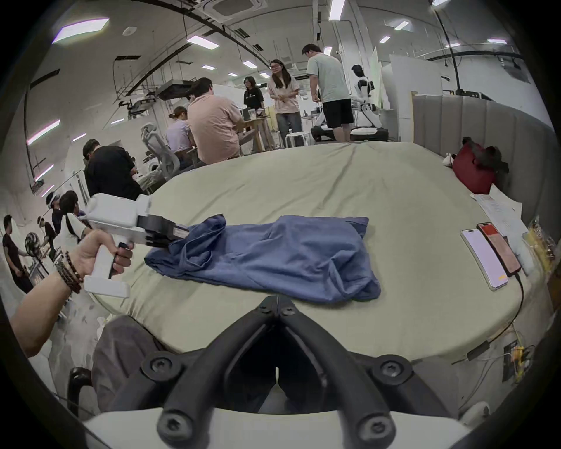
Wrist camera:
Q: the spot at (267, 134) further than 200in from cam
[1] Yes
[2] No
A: 2
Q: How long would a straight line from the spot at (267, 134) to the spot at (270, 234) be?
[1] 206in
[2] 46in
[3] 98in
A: 3
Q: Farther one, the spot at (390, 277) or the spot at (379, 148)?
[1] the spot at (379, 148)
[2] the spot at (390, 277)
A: 1
